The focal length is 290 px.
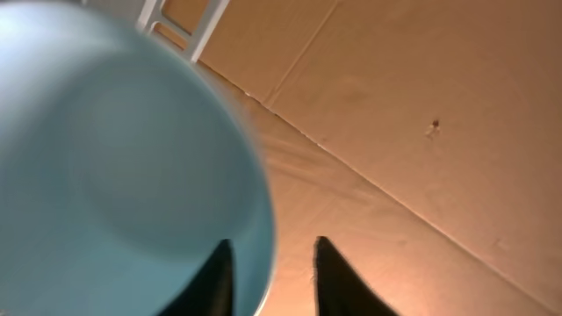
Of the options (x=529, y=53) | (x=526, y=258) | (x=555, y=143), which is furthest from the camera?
(x=526, y=258)

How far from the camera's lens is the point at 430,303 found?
49.3 cm

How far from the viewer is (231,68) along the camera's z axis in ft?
1.225

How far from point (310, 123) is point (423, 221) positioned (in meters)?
0.231

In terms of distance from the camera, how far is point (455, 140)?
37.4 cm

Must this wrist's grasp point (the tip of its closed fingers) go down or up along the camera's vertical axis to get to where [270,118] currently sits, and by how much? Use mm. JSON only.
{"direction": "up", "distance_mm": 88}

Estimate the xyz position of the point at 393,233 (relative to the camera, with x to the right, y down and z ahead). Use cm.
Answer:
(18.1, 12.1, 44.6)

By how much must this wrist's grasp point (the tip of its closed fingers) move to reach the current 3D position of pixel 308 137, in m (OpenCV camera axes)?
(0.042, -0.062, 0.304)

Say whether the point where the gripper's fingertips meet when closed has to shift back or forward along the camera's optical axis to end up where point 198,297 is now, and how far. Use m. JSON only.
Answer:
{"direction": "back", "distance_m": 0.032}

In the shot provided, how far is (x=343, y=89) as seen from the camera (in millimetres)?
366

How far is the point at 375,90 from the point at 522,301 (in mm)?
438

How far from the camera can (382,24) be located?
330mm

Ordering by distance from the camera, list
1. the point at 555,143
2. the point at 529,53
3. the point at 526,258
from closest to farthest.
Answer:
the point at 529,53
the point at 555,143
the point at 526,258

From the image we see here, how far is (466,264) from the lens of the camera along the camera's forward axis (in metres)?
0.451

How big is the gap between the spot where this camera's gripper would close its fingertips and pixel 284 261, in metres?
0.428

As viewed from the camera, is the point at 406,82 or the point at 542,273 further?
the point at 542,273

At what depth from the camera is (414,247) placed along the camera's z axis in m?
0.451

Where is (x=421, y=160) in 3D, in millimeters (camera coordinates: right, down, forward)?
(198, 5, 391)

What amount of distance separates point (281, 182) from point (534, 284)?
434 mm

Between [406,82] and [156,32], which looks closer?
[156,32]

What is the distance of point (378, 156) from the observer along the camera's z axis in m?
0.397

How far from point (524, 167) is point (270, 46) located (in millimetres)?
371

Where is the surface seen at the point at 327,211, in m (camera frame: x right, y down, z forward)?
(0.077, 0.085, 0.444)

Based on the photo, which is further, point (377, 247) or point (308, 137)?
point (377, 247)

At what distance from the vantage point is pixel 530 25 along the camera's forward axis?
312mm

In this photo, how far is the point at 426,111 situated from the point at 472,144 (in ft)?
0.260

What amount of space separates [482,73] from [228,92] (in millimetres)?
316
